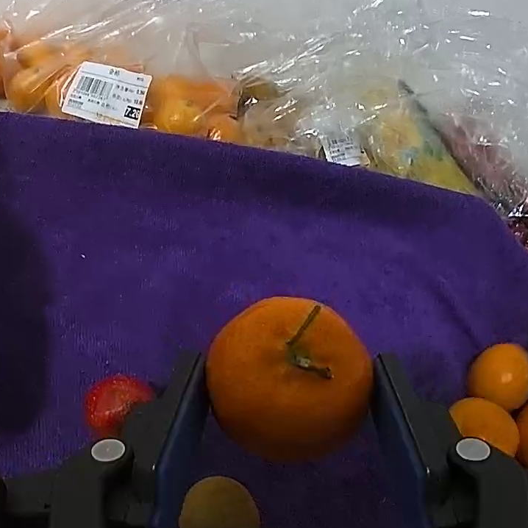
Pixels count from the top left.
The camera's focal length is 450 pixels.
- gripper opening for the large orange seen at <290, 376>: 40 mm
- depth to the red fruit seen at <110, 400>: 121 mm
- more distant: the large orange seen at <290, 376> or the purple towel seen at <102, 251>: The purple towel
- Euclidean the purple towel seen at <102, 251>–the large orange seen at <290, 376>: 126 mm
